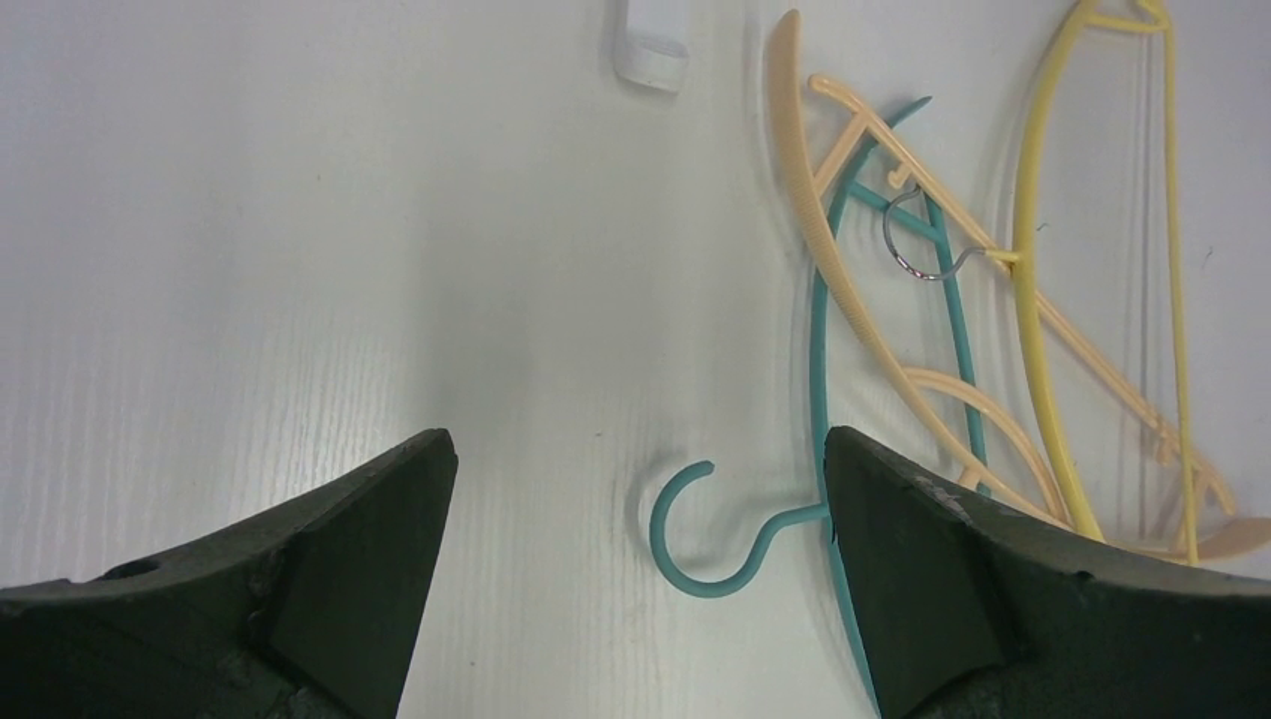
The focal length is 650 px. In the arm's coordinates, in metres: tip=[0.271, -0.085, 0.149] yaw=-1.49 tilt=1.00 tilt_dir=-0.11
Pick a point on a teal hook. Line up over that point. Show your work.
Teal hook: pixel (708, 590)
Where the gripper would land: (550, 431)
Error right in the image ≈ 0.066 m
Error up in the image ≈ -0.068 m
Image right, in the arm's axes = (cos(yaw), sin(yaw)) = (cos(-1.49), sin(-1.49)) = (0.081, -0.997)
Image up, in the arm's axes = (-sin(yaw), cos(yaw)) = (0.997, 0.081)
Move = error right * image right + error up * image up = 0.066 * (0.081, -0.997) + (-0.068) * (0.997, 0.081) = (-0.062, -0.071) m
Goal = tip + move = (0.271, -0.085) + (-0.062, -0.071) = (0.209, -0.156) m
Length of the move = sqrt((-0.062)^2 + (-0.071)^2) = 0.094 m
Lined up to begin with (within 0.02 m)? 0.094 >= 0.02, so no
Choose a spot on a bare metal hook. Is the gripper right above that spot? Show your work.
Bare metal hook: pixel (907, 195)
Where the gripper would land: (550, 431)
Error right in the image ≈ 0.181 m
Error up in the image ≈ 0.120 m
Image right, in the arm's axes = (cos(yaw), sin(yaw)) = (cos(-1.49), sin(-1.49)) = (0.081, -0.997)
Image up, in the arm's axes = (-sin(yaw), cos(yaw)) = (0.997, 0.081)
Move = error right * image right + error up * image up = 0.181 * (0.081, -0.997) + 0.120 * (0.997, 0.081) = (0.134, -0.171) m
Goal = tip + move = (0.271, -0.085) + (0.134, -0.171) = (0.405, -0.256) m
Length of the move = sqrt(0.134^2 + (-0.171)^2) = 0.217 m
Lined up (within 0.02 m)? 0.217 >= 0.02, so no
